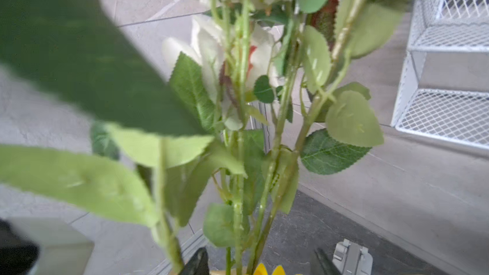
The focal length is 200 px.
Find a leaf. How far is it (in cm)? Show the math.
Position in the image: (327, 155)
Edge pixels: (304, 144), (352, 164)
Size in the image = sqrt((352 - 304)**2 + (164 - 144)**2) = 52 px
Real size ~ 3.4 cm
Distance from the camera = focal length * real size / size in the image = 200 * 3.4 / 52 = 13.1 cm
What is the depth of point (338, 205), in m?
0.493
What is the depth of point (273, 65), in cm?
13.4
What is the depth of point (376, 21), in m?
0.107
